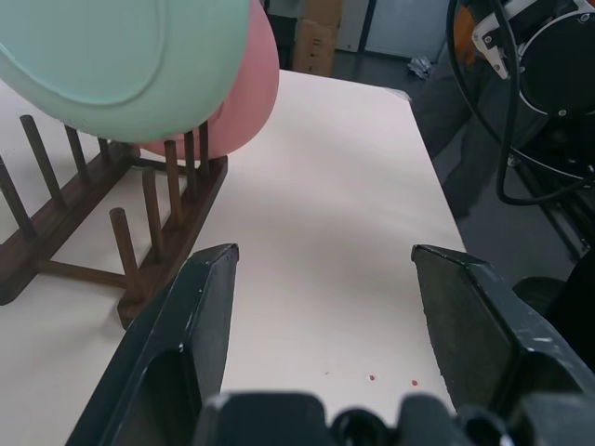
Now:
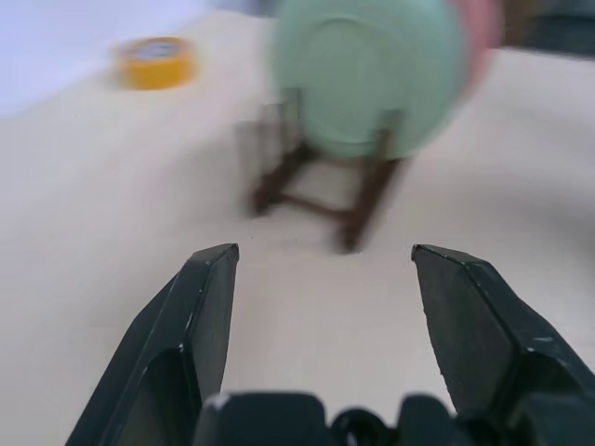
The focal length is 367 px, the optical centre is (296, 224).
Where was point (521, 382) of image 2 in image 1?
on the gripper
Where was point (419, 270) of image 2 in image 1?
on the gripper
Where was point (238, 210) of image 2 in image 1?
out of view
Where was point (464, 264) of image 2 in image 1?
on the gripper
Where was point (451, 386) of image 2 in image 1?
on the gripper
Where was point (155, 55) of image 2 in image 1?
out of view
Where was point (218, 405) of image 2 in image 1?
on the gripper
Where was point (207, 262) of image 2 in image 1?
on the gripper
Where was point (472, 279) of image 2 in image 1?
on the gripper
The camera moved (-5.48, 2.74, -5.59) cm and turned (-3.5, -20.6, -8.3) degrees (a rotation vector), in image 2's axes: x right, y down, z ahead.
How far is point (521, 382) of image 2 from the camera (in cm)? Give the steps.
In image 1: it moves with the camera, so can't triangulate
Estimated depth ~ 6.3 cm
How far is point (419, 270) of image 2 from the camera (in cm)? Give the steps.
In image 1: it moves with the camera, so can't triangulate
Estimated depth ~ 10.4 cm
